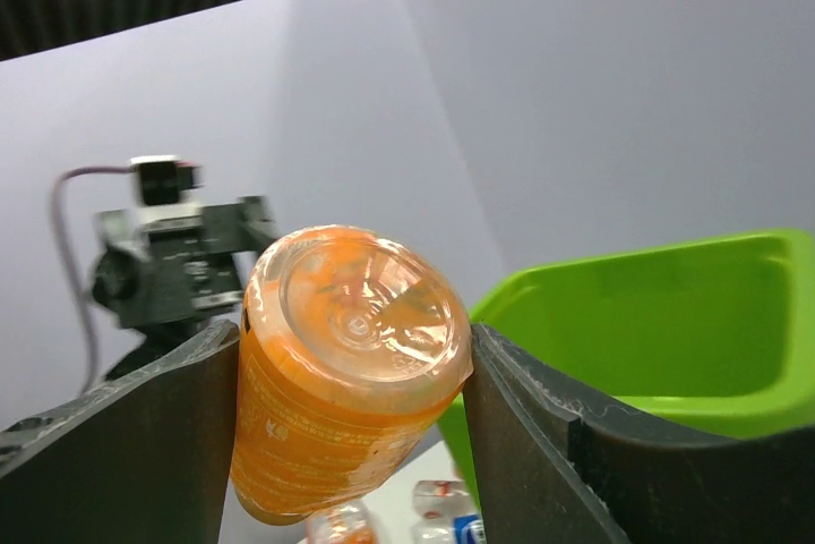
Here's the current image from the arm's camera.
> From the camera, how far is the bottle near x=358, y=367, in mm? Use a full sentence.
From the viewpoint of this photo, the bottle near x=358, y=367 is 110 mm away.
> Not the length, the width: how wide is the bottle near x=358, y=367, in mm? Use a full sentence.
Measured across, the bottle near x=358, y=367 comes to 53 mm.
